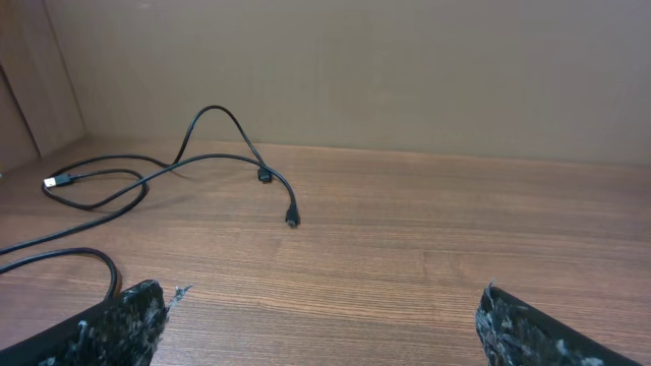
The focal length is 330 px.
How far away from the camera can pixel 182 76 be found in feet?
1.96

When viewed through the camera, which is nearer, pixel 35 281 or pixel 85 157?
pixel 35 281

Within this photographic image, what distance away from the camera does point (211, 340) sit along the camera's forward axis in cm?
27.3

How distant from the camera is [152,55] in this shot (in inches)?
22.94

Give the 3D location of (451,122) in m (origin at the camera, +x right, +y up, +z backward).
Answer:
(0.224, 0.110, -0.590)

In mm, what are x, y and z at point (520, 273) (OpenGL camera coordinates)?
(206, -96, -347)

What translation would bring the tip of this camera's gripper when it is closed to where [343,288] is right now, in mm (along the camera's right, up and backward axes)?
(18, -70, -231)

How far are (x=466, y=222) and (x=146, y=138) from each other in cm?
59.2

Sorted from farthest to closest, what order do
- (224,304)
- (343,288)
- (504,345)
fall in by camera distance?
1. (343,288)
2. (224,304)
3. (504,345)

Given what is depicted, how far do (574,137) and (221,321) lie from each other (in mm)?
642

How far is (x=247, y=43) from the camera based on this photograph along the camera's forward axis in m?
0.56

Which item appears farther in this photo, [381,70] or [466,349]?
[381,70]

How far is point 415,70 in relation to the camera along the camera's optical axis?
1.814ft

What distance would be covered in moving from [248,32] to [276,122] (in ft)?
0.53

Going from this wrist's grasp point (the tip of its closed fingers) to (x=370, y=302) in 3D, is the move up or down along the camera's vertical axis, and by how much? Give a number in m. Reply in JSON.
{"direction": "down", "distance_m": 0.079}

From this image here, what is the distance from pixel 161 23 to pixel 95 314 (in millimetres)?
616

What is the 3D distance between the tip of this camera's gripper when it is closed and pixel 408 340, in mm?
219

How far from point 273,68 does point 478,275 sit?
0.45 m

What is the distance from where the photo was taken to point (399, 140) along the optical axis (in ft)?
2.02

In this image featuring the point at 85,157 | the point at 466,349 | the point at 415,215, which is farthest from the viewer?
the point at 85,157

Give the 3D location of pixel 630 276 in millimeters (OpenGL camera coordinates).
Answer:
(324, -98, -348)

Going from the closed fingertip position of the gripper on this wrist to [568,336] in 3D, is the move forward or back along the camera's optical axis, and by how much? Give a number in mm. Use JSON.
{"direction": "back", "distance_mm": 30}

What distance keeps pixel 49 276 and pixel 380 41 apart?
534 mm

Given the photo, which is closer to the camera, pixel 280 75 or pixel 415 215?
pixel 415 215

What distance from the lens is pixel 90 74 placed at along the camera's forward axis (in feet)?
2.00

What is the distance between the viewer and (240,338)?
27.6 cm

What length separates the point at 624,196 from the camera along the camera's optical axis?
1.612 ft
